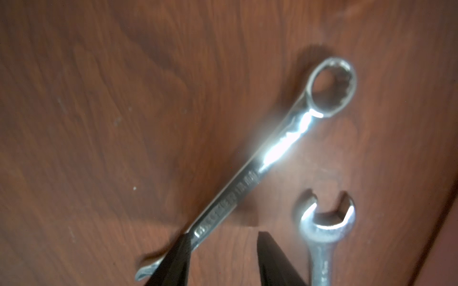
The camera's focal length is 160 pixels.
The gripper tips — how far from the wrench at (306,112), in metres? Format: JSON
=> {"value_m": 0.077}
